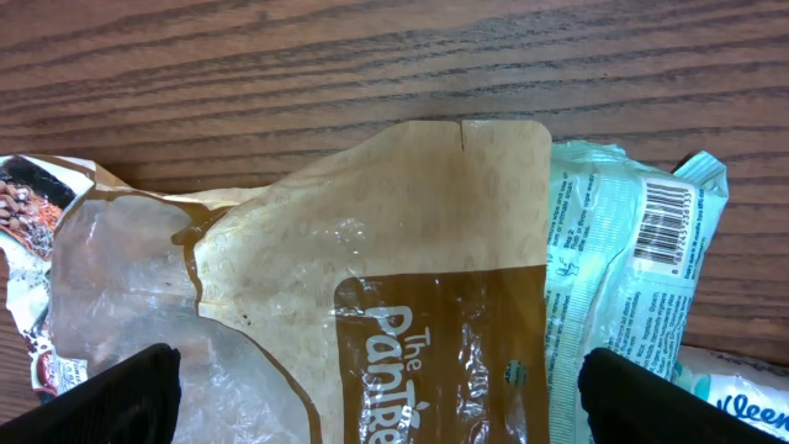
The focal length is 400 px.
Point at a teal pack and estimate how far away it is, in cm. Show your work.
Position in the image: (617, 296)
Edge pixels: (546, 291), (694, 296)
Size in the image = sqrt((694 - 546)^2 + (296 - 291)^2) = 148 px
Actual size: about 4.4 cm
Depth = focal length * actual size / size in the image = 400 * 4.4 / 148 = 11.9 cm
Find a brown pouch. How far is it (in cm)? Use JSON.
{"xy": [407, 248], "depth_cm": 11.3}
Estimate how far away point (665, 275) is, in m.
0.121
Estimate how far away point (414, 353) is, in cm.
11.6
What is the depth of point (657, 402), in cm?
6.9
